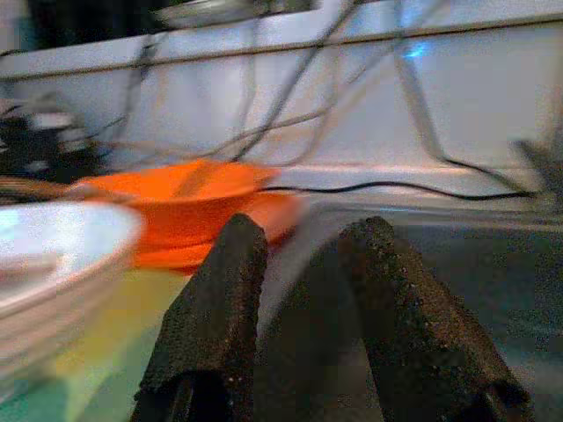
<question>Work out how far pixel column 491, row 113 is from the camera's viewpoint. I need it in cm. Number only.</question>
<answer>41.2</answer>
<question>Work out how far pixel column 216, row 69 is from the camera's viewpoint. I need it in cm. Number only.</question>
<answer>51.0</answer>
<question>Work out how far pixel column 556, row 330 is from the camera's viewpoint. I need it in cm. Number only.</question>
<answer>36.7</answer>
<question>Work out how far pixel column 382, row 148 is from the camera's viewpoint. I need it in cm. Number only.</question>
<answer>46.6</answer>
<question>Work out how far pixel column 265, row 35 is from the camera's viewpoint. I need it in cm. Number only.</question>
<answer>45.7</answer>
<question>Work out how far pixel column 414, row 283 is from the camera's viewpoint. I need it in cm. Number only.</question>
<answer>7.0</answer>
